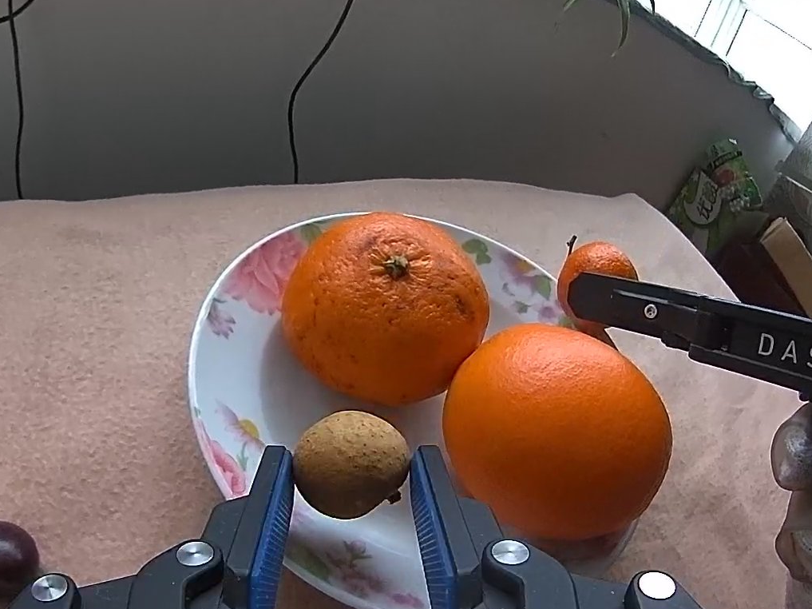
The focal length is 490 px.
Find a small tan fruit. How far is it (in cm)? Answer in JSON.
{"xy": [350, 460], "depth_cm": 11.1}
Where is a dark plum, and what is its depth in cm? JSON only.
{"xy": [0, 547], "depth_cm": 10.6}
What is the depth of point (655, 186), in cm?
65.5
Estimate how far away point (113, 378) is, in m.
0.172
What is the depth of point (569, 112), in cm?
49.1
